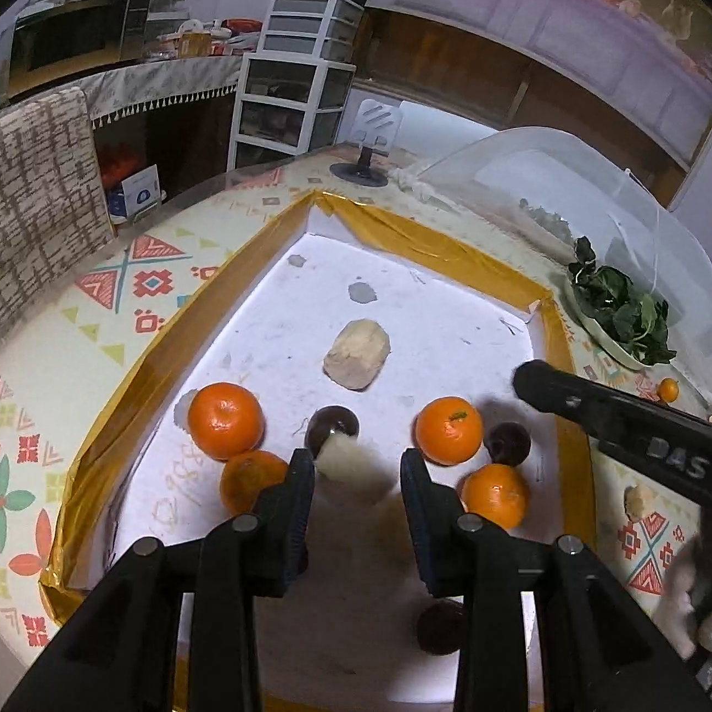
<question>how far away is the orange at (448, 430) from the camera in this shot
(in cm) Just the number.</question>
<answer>16.0</answer>
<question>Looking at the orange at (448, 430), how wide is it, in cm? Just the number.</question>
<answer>3.6</answer>
